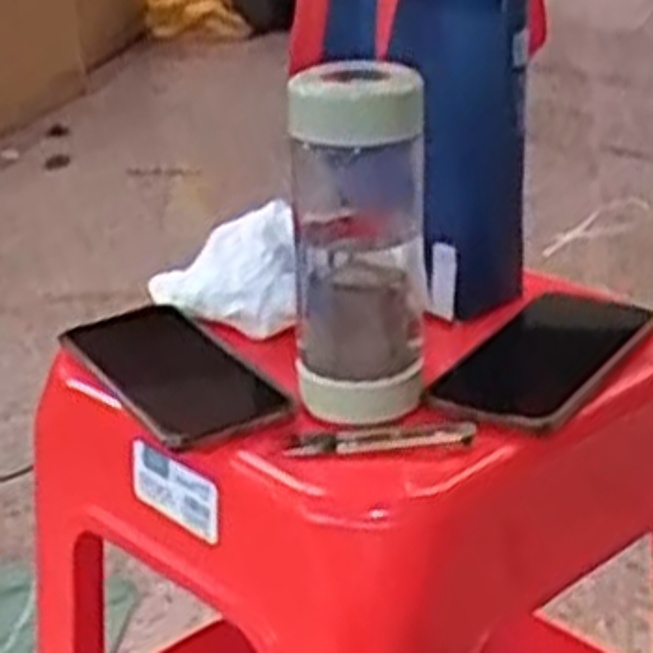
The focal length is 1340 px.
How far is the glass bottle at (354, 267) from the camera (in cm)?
68.1
